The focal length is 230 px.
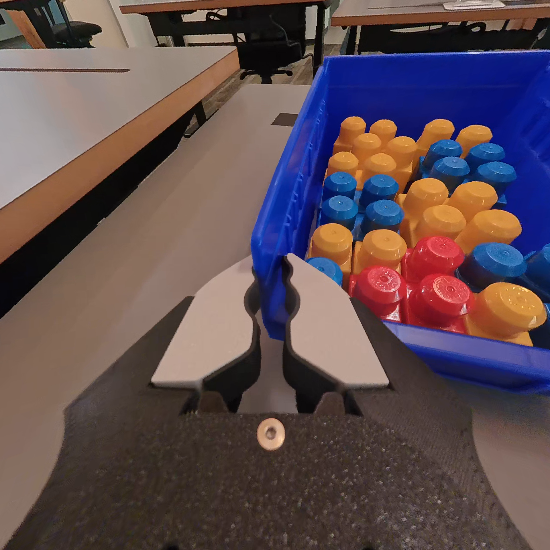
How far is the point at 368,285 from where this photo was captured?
13.4 centimetres

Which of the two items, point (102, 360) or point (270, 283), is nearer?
point (270, 283)

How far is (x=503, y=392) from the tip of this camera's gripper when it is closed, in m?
0.170

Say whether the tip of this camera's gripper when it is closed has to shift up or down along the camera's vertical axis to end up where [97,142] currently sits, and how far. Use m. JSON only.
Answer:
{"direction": "up", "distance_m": 0.136}

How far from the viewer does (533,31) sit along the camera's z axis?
1022 mm

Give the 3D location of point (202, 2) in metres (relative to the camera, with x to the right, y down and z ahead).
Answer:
(-0.386, -1.462, 1.236)

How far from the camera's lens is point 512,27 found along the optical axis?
1158mm

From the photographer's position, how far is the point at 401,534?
37 mm

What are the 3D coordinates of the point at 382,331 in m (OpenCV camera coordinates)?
(0.037, 0.019, 0.079)

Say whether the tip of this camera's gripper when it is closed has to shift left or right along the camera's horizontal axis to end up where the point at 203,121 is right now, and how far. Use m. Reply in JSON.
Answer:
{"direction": "left", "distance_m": 0.139}

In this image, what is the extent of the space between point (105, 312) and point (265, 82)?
2258 millimetres

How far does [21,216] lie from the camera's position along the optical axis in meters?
0.205

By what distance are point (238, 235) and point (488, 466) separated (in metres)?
0.247

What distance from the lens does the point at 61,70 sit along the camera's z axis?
1.488ft

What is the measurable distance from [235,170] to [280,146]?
86 millimetres

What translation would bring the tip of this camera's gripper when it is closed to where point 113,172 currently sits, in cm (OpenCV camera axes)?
(-20.2, -12.0, 14.7)

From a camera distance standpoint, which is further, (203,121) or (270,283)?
(203,121)

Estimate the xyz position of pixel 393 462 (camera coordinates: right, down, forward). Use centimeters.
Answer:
(2.3, 3.7, 4.5)

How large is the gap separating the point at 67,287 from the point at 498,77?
18.23 inches

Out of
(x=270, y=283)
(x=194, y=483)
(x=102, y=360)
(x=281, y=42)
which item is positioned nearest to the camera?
(x=194, y=483)

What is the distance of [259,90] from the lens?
0.495 metres

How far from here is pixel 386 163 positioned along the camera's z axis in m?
0.212

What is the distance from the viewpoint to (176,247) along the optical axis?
24.2 centimetres

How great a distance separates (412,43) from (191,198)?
1634 mm

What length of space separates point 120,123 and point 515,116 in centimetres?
42.9

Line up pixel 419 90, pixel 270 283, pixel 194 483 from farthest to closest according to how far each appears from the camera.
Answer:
pixel 419 90 → pixel 270 283 → pixel 194 483
